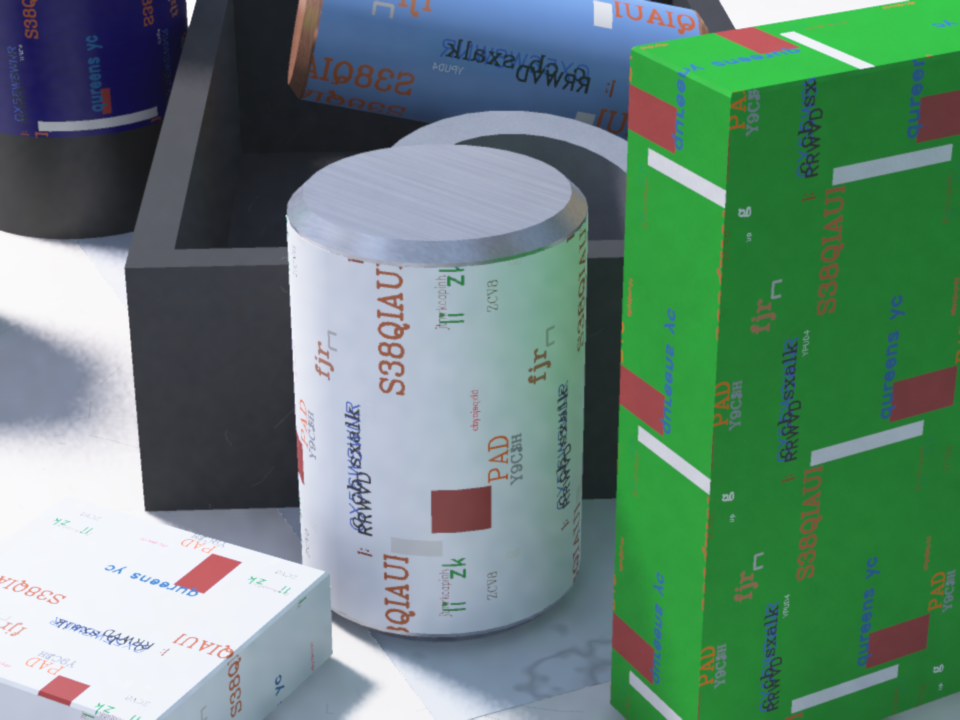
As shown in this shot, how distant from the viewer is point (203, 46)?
2.386ft

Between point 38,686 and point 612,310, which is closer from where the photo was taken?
point 38,686

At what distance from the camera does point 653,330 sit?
1.438 feet

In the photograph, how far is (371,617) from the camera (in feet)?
1.693

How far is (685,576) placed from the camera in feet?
1.471

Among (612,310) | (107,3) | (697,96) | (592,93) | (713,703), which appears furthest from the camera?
(107,3)

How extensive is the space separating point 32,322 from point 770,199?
357mm

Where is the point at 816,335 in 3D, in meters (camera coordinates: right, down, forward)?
(0.071, -0.005, 0.429)

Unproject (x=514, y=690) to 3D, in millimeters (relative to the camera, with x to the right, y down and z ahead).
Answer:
(8, 81, 500)

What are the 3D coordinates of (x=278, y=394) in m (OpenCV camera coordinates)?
(-0.056, 0.010, 0.565)

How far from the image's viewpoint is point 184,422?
0.567 metres

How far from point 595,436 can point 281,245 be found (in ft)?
0.695

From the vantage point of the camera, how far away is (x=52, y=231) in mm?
761

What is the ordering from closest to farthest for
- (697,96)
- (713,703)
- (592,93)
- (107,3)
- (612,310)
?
(697,96), (713,703), (612,310), (592,93), (107,3)

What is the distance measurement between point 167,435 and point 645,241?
188 mm

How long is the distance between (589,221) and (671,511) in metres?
0.218

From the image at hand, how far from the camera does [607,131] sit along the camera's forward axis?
673mm

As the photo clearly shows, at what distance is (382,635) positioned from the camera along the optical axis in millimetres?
522

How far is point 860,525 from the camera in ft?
1.503

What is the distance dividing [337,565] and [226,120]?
287 mm

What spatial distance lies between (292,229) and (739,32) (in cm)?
12.3
